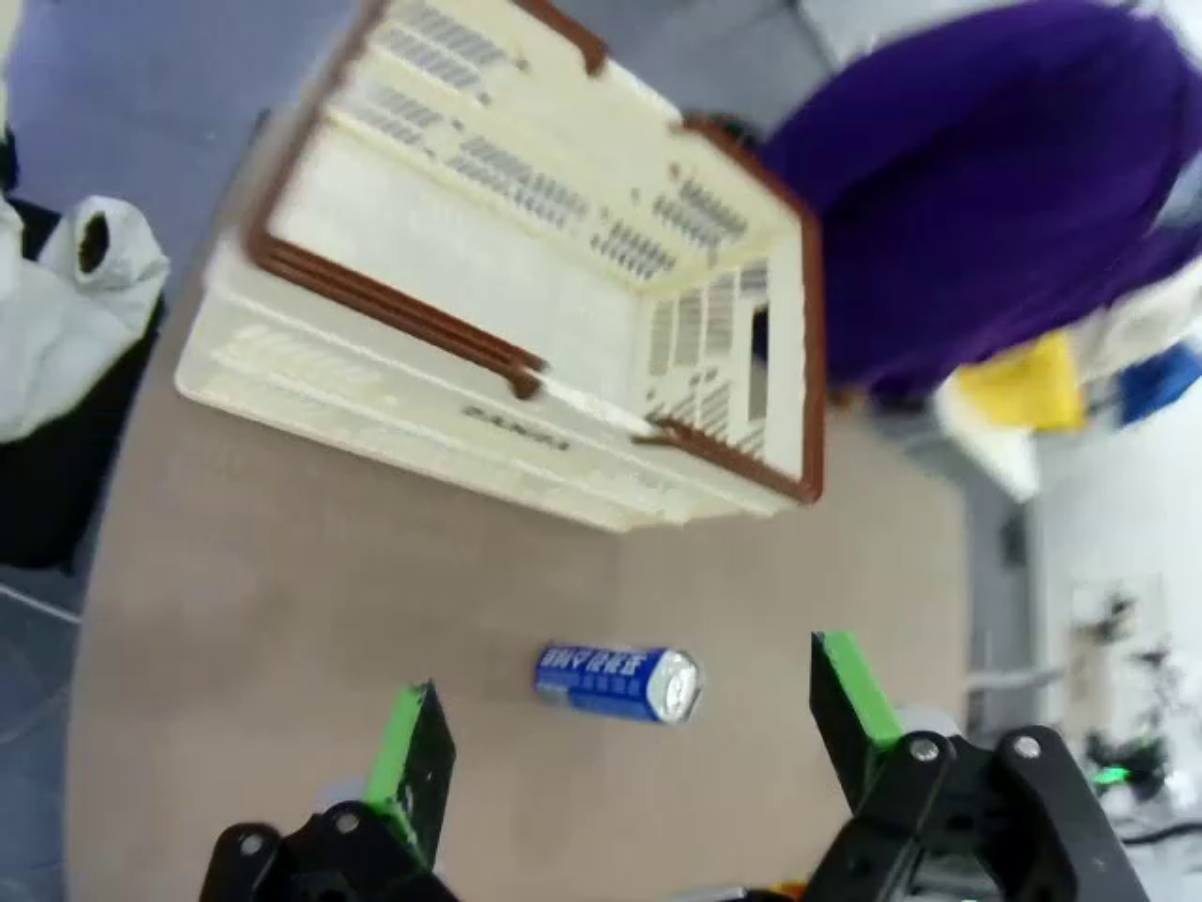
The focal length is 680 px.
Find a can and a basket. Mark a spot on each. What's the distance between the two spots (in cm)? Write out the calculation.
Can: at (616, 684), depth ≈ 43.4 cm
Basket: at (404, 322), depth ≈ 26.4 cm
Offset across the image ≈ 21.6 cm
Depth offset = 43.4 - 26.4 = 17.0 cm
Distance = √(offset across the image² + depth offset²) = √(21.6² + 17.0²) = 27.5 cm
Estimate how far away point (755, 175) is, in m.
0.472
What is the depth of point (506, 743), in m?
0.487
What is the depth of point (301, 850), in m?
0.087
